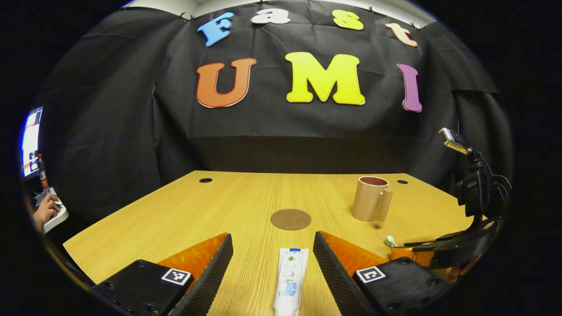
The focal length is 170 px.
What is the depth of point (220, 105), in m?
0.637
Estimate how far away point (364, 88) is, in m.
0.578
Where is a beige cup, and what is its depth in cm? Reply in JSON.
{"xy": [373, 194], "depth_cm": 30.2}
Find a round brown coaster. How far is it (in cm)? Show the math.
Location: (290, 219)
Endpoints: (270, 219), (311, 219)
Size in pixels = 311 − 270 = 41 px
True size ≈ 9.1 cm
Distance from the camera = focal length × true size / size in pixels = 170 × 9.1 / 41 = 37.7 cm
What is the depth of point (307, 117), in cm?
63.2
